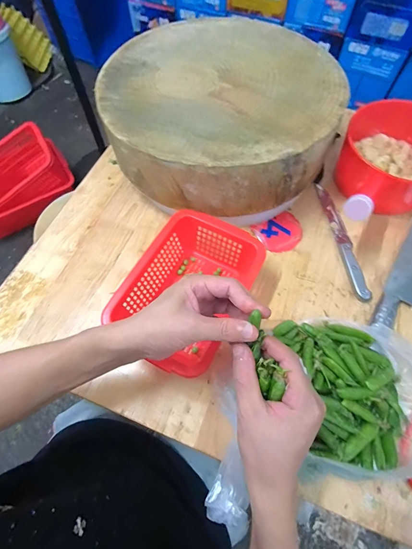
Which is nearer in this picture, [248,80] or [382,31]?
[248,80]

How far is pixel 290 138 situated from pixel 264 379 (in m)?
0.343

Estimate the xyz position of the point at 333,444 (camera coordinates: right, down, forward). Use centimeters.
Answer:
(15.3, 20.4, 35.4)

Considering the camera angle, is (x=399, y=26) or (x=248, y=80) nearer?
(x=248, y=80)

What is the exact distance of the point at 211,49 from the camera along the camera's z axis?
54.8cm

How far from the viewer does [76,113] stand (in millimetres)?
1799

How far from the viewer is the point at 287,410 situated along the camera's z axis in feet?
0.834

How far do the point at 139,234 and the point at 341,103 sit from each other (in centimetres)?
39.7

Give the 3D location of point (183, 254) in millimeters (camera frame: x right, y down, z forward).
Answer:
(-39, -35, 509)

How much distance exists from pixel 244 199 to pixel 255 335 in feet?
0.868

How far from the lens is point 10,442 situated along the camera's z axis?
39.75 inches

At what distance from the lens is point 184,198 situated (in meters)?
0.482

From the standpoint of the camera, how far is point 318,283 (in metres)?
0.494

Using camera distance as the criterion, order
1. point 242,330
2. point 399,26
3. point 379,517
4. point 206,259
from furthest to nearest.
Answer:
point 399,26 > point 206,259 > point 379,517 > point 242,330

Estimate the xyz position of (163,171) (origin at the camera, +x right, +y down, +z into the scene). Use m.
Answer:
(-0.063, -0.156, 0.443)

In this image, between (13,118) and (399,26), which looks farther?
(13,118)

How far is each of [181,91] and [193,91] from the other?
20 mm

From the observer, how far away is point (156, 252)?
44.7cm

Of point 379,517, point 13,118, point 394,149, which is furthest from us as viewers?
point 13,118

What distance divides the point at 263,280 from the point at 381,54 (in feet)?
3.639

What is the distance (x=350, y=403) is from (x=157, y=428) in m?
0.254

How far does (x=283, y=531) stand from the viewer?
0.834ft

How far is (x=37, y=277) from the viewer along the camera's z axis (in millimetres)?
505
